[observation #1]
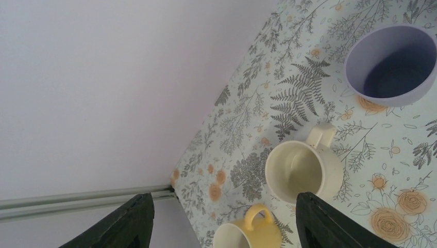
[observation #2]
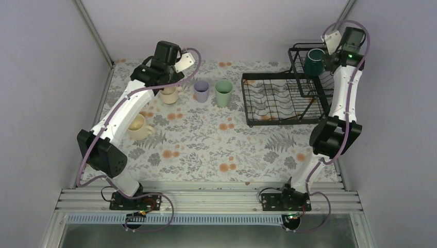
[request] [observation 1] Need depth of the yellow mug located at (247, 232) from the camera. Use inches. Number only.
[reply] 12.9
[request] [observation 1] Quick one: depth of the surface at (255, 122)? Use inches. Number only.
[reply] 18.0
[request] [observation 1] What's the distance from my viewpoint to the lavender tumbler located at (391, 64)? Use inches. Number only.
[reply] 11.2
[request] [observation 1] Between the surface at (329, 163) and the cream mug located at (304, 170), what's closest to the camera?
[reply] surface at (329, 163)
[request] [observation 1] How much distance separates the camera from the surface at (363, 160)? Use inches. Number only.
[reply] 12.5
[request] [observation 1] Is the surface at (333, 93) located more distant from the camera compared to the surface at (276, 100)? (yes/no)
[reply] No
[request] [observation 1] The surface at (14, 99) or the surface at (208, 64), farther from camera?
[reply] surface at (208, 64)
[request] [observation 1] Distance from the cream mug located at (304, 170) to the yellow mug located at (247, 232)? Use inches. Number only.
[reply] 5.4
